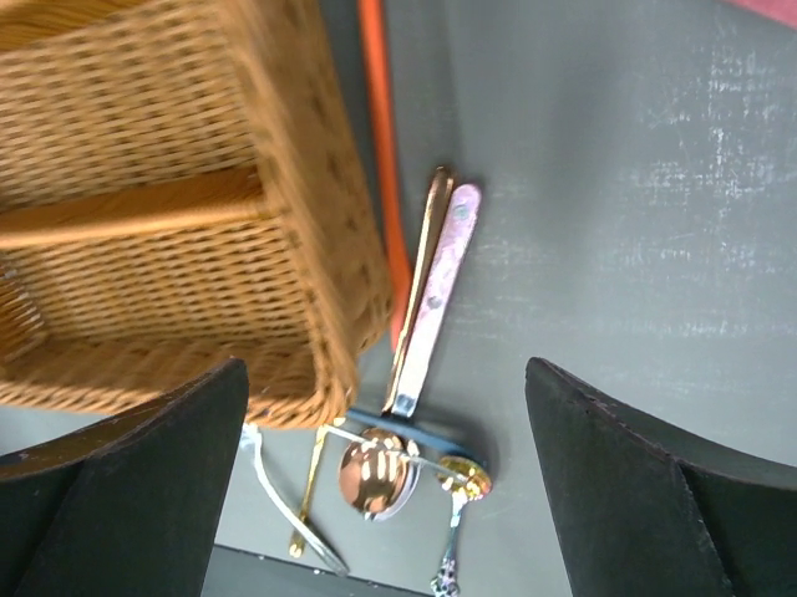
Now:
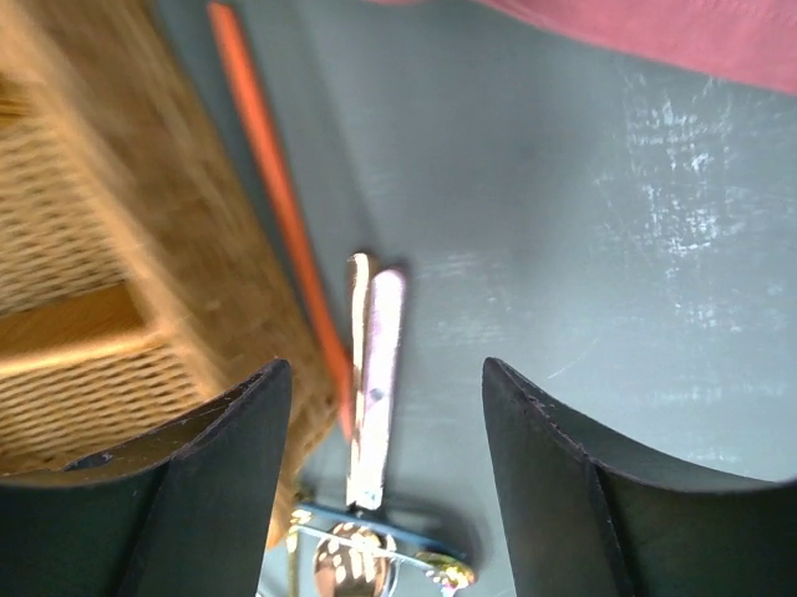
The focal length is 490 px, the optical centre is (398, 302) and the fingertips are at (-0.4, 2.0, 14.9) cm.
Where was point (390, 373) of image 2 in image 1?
[450, 283]
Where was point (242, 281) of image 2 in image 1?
[336, 182]
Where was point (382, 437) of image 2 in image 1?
[429, 347]
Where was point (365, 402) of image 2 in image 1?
[417, 312]
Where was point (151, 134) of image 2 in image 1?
[289, 26]
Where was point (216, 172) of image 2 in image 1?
[325, 74]
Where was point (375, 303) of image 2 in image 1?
[449, 215]
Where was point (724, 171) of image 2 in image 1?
[790, 122]
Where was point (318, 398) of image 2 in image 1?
[380, 299]
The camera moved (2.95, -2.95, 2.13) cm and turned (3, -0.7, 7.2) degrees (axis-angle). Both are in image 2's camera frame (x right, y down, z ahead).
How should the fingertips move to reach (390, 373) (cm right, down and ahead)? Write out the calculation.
In image 1: (450, 283)
Lens distortion: small
With the camera's turn undone = (450, 283) rotated by (-3, 0.7, -7.2) degrees = (455, 302)
Disparity in y = 302 - 373 = -71 px
Pixels from centre = 302 - 302 = 0 px
Depth = (focal length · move down - pixels from centre · move ahead) / disparity = (490 · (-2.95) - 0 · 2.13) / (-71) = (-1445.5 - 0) / (-71) = -1445.5 / (-71) = 20.4 cm
Right of the camera = (x - centre x) · depth / focal length = (390 - 398) · 20.4 / 490 = -0.3 cm
Down from the camera = (y - centre y) · depth / focal length = (373 - 302) · 20.4 / 490 = 3.0 cm
Offset = (right, down, depth) - fingertips = (-0.3, 3.0, 20.4) - (-0.4, 2.0, 14.9) = (0.1, 1.0, 5.5) cm
Between the fingers? no
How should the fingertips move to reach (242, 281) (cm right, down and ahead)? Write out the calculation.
In image 1: (336, 182)
Lens distortion: small
With the camera's turn undone = (336, 182) rotated by (-3, 0.7, -7.2) degrees = (330, 217)
Disparity in x = 330 - 242 = 88 px
Pixels from centre = 330 - 398 = -68 px
Depth = (focal length · move right - pixels from centre · move ahead) / disparity = (490 · 2.95 - (-68) · 2.13) / 88 = (1445.5 - (-144.84)) / 88 = 1590.34 / 88 = 18.1 cm
Right of the camera = (x - centre x) · depth / focal length = (242 - 398) · 18.1 / 490 = -5.8 cm
Down from the camera = (y - centre y) · depth / focal length = (281 - 302) · 18.1 / 490 = -0.8 cm
Offset = (right, down, depth) - fingertips = (-5.8, -0.8, 18.1) - (-0.4, 2.0, 14.9) = (-5.4, -2.8, 3.2) cm
Between the fingers? no
